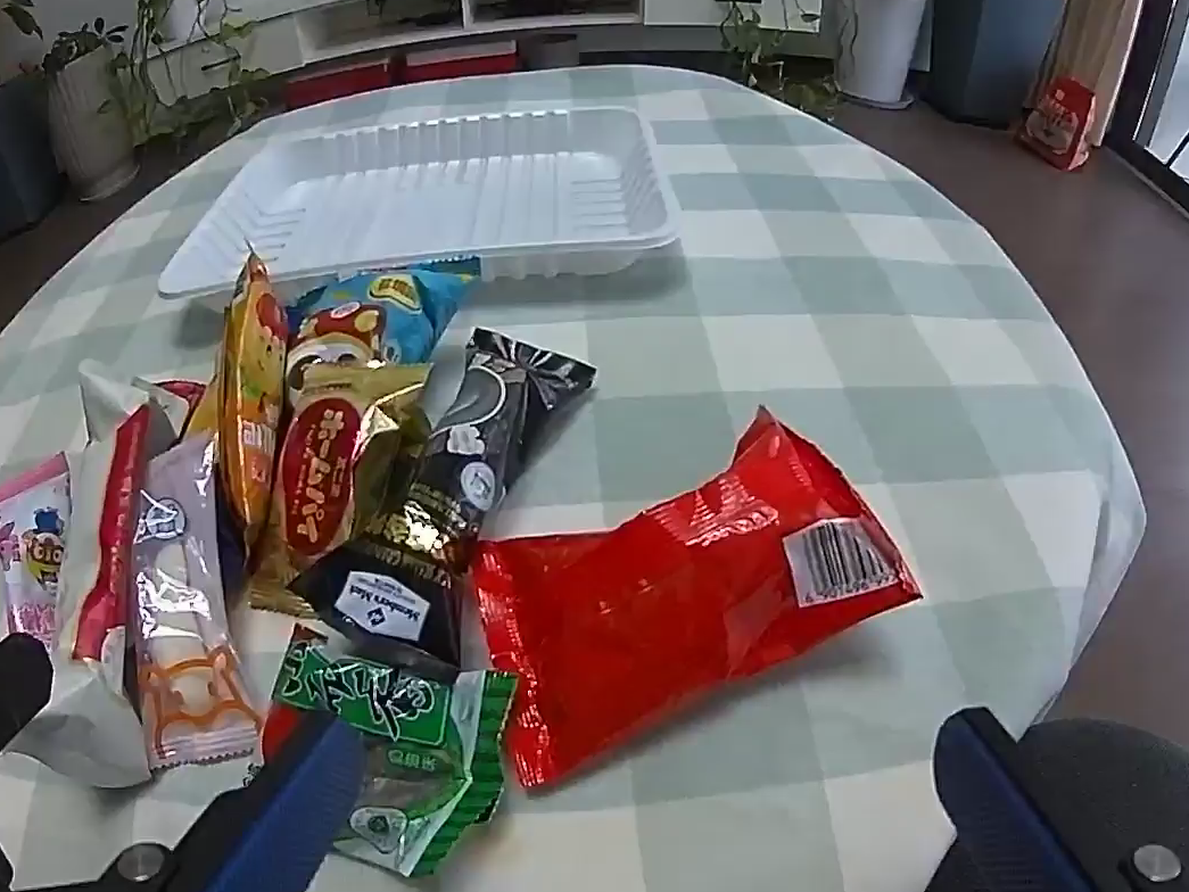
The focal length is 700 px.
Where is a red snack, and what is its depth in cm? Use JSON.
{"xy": [746, 570], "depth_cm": 17.8}
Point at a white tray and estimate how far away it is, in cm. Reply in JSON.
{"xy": [531, 190], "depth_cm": 38.9}
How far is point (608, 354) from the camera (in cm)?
29.3
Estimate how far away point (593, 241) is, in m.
0.30
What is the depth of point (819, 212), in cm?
38.4
